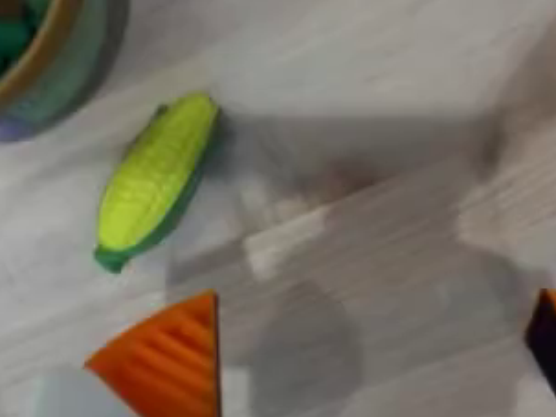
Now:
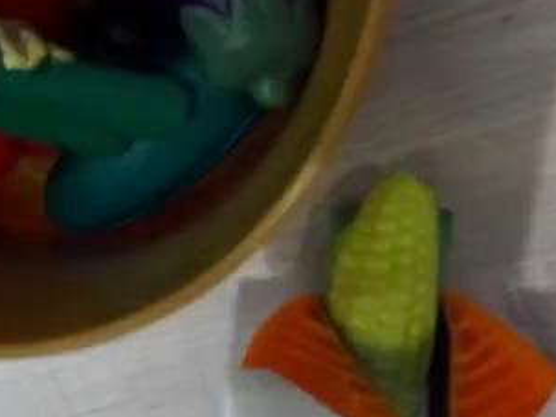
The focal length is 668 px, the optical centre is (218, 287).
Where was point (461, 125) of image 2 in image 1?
[214, 45]
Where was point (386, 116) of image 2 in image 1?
[169, 47]
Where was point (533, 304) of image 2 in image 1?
[282, 147]
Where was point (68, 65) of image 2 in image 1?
out of view
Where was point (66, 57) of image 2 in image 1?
out of view
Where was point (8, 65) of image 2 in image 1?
out of view
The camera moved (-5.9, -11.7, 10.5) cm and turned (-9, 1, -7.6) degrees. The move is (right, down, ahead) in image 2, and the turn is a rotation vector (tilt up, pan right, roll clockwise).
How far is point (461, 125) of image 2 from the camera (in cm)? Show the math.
Match in image 1: (214, 45)
Lens distortion: small
Corrected for the turn = (214, 45) rotated by (9, -1, 7.6) degrees = (243, -81)
Disparity in x = 243 − 461 = -218 px
Pixels from centre = 243 − 218 = 25 px
Depth = (focal length × move right − pixels from centre × move ahead) ÷ disparity = (668 × (-5.9) − 25 × 10.5) ÷ (-218) = (-3941.2 − 262.5) ÷ (-218) = -4203.7 ÷ (-218) = 19.3 cm
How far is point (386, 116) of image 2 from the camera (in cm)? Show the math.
Match in image 1: (169, 47)
Lens distortion: small
Corrected for the turn = (169, 47) rotated by (9, -1, 7.6) degrees = (195, -85)
Disparity in y = -85 − 116 = -201 px
Pixels from centre = -85 − 287 = -372 px
Depth = (focal length × move down − pixels from centre × move ahead) ÷ disparity = (668 × (-11.7) − (-372) × 10.5) ÷ (-201) = (-7815.6 − (-3906)) ÷ (-201) = -3909.6 ÷ (-201) = 19.5 cm
